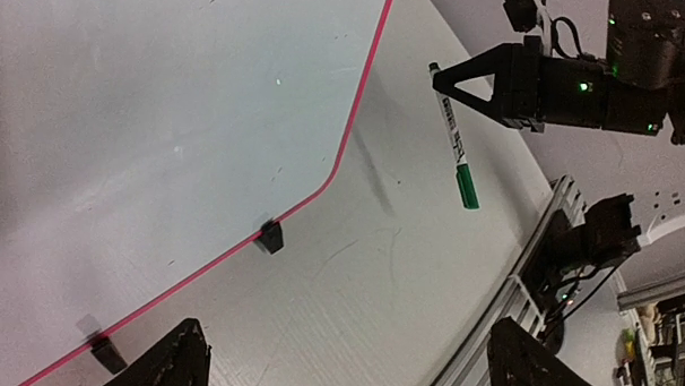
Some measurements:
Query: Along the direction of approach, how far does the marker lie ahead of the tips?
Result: 22.3 cm.
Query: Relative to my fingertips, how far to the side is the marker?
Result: Right: 10.1 cm.
